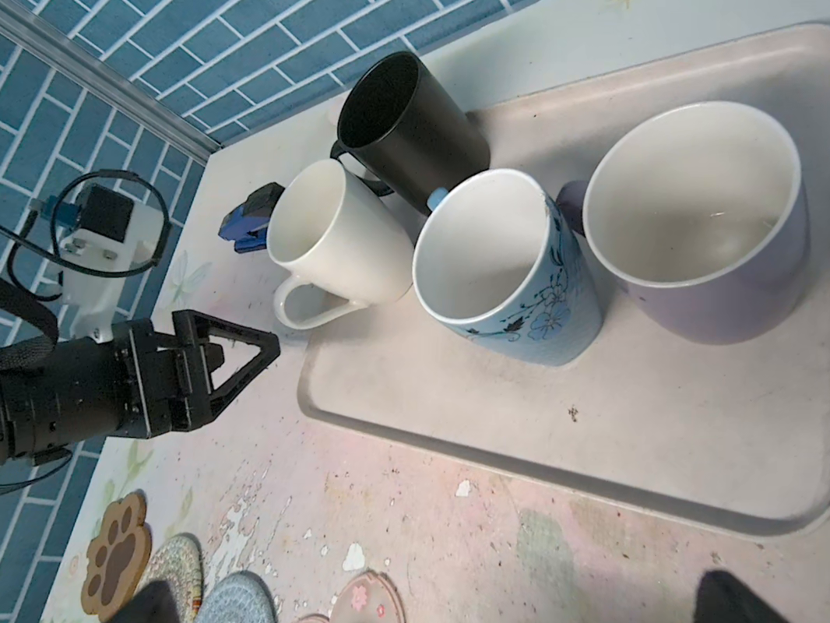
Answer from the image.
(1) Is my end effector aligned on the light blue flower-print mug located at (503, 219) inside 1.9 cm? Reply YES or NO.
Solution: NO
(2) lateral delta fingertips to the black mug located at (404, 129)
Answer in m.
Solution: left: 0.014 m
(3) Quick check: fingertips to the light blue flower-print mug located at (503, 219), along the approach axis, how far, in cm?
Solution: 23.0 cm
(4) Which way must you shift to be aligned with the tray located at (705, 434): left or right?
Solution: right
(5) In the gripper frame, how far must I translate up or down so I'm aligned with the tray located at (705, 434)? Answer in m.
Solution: down: 0.089 m
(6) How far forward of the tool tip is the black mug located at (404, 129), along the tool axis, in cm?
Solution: 32.0 cm
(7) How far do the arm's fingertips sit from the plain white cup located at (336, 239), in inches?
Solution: 11.2 in
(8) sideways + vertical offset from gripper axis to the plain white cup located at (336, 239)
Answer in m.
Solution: left: 0.060 m, down: 0.039 m
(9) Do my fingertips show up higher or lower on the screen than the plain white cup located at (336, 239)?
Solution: lower
